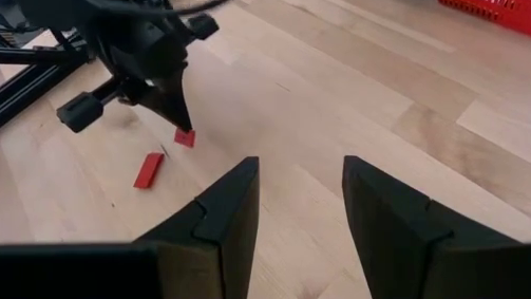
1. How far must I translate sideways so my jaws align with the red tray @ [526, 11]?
Approximately 26.6 cm to the right.
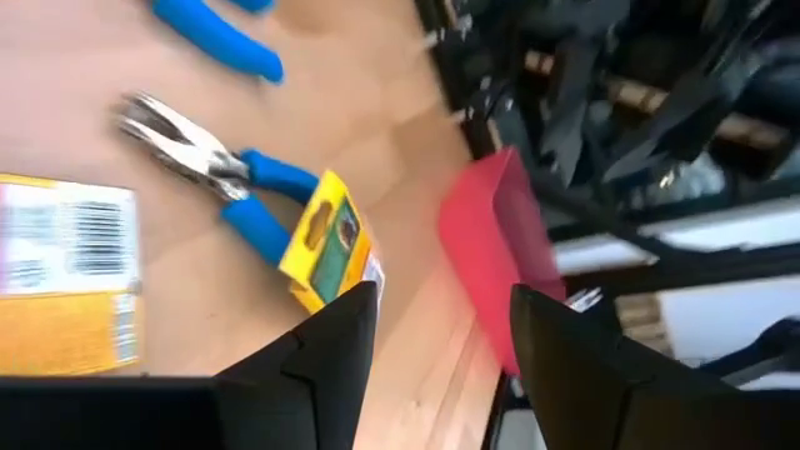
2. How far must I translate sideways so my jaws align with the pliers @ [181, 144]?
Approximately 11.7 cm to the left.
